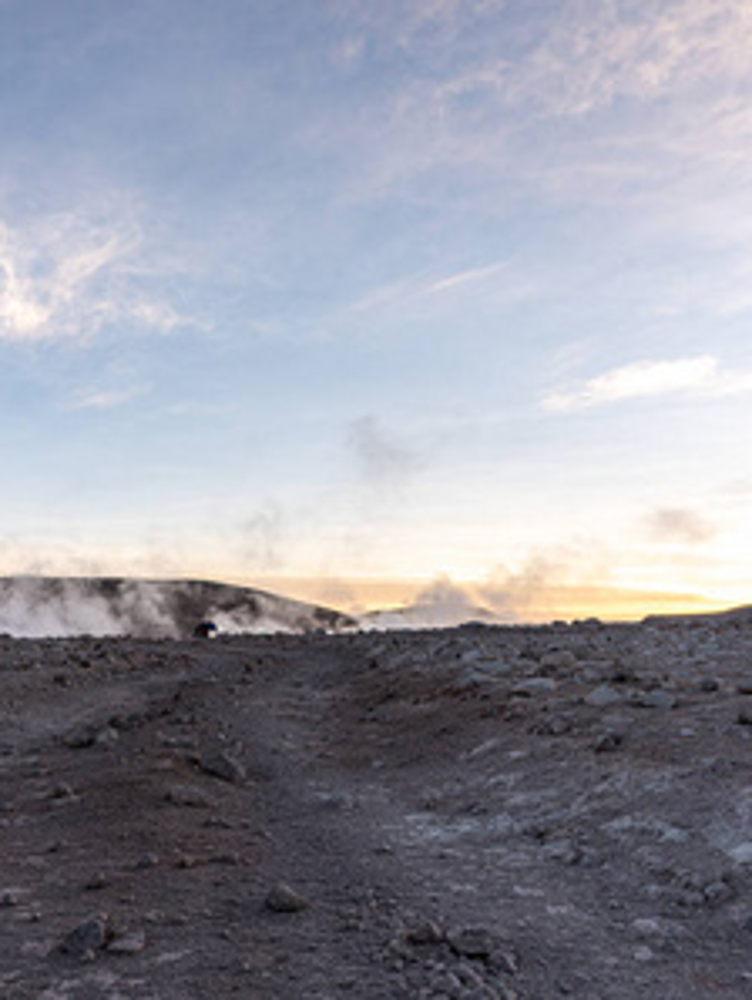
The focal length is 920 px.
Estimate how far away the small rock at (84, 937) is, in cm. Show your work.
Opposite edges: (60, 953), (106, 919)
True size ~ 38.9 cm
Size in pixels = sqrt((106 - 60)**2 + (953 - 919)**2) = 57 px
Depth = focal length * true size / size in pixels = 920 * 38.9 / 57 = 627.9 cm
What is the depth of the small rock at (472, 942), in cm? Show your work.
Opposite edges: (447, 941), (498, 944)
True size ~ 33.5 cm
Size in pixels = sqrt((498 - 447)**2 + (944 - 941)**2) = 51 px
Depth = focal length * true size / size in pixels = 920 * 33.5 / 51 = 604.3 cm
